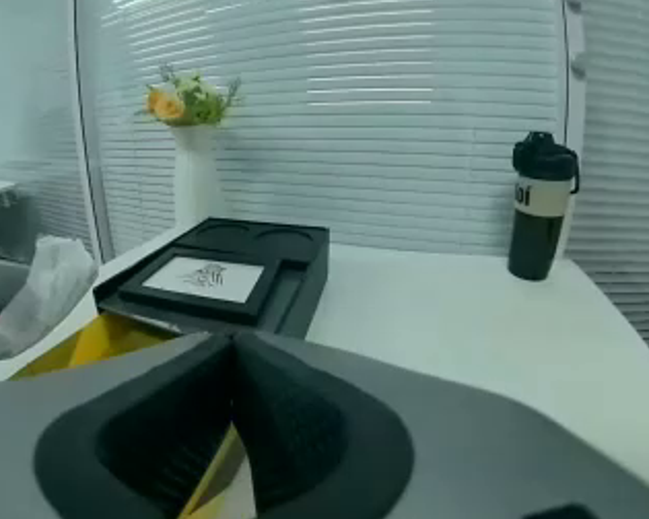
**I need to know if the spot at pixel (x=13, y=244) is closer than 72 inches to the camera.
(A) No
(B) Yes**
B

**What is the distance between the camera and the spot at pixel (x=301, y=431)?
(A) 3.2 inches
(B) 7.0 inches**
A

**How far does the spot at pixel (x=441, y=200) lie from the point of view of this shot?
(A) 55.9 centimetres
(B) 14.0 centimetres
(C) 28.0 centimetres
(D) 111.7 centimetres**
A

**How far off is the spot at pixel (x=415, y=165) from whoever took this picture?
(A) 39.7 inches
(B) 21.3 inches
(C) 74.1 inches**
B

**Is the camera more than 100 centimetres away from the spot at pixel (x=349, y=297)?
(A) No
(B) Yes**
A

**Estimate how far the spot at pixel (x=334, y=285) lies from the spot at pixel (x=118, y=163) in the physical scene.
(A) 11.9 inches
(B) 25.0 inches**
B

